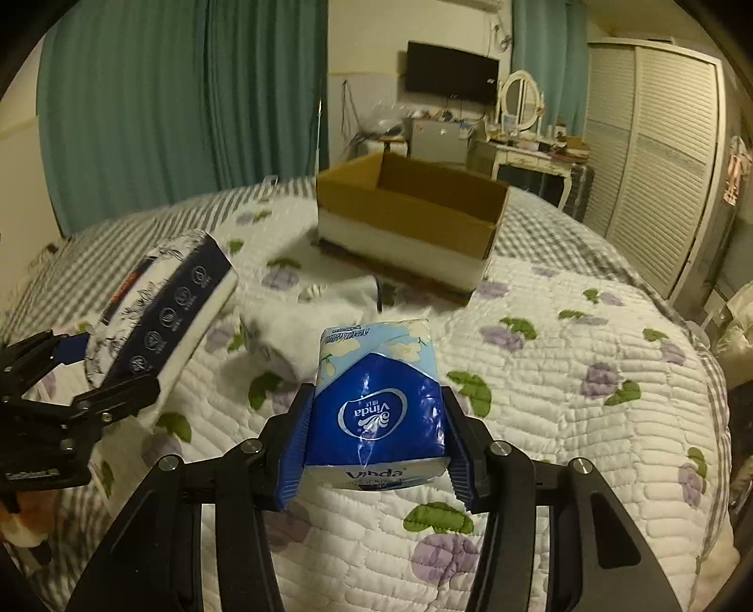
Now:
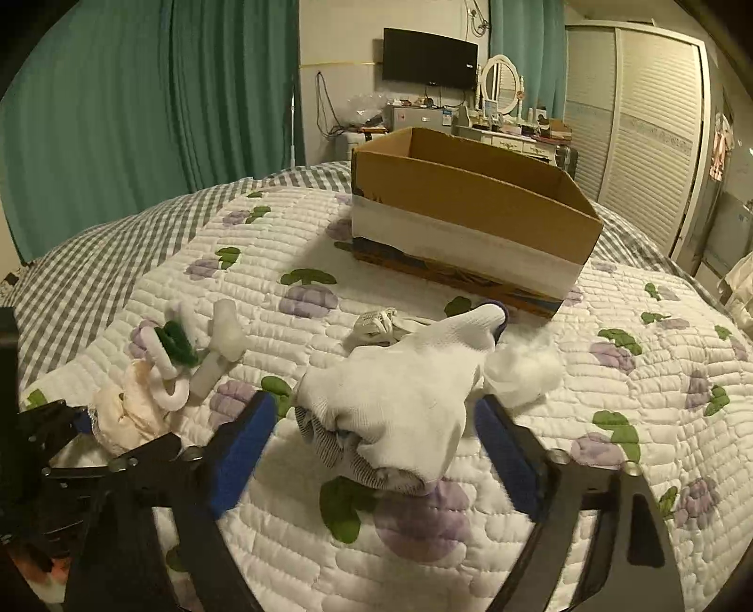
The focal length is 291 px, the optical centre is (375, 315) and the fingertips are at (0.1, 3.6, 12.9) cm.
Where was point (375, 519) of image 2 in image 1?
[274, 396]
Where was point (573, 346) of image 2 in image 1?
[467, 325]
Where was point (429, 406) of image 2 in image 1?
[299, 324]
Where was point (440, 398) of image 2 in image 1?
[310, 322]
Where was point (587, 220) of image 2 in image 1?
[482, 227]
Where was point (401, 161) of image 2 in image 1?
[347, 185]
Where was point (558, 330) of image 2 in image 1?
[464, 314]
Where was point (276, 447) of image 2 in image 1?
[237, 359]
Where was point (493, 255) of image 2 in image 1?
[415, 253]
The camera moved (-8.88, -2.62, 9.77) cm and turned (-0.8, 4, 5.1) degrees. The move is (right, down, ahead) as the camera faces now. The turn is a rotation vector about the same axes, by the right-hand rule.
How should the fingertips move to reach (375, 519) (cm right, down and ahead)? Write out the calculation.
Match in image 1: (274, 396)
Lens distortion: too large to triangulate
Depth ≈ 11.3 cm
Right of the camera ≈ 0.0 cm
Down from the camera ≈ 9.6 cm
From the fingertips = (right, down, depth) − fingertips = (0.0, 9.6, 11.3) − (0.1, 3.6, 12.9) = (-0.1, 6.0, -1.6) cm
Would the fingertips close on that exact spot? no
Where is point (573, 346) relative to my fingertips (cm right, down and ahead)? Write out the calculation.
Match in image 1: (467, 325)
Lens distortion: too large to triangulate
Depth ≈ 20.1 cm
Right of the camera ≈ 16.6 cm
Down from the camera ≈ 2.5 cm
From the fingertips = (right, down, depth) − fingertips = (16.6, 2.5, 20.1) − (0.1, 3.6, 12.9) = (16.5, -1.1, 7.2) cm
Would the fingertips close on that exact spot? no
